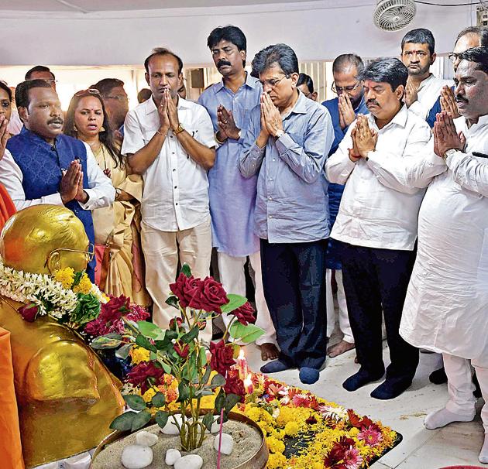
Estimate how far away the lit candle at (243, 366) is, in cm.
279.7
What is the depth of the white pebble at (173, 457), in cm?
176.0
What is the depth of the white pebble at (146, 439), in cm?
183.0
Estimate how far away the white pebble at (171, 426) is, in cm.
190.4
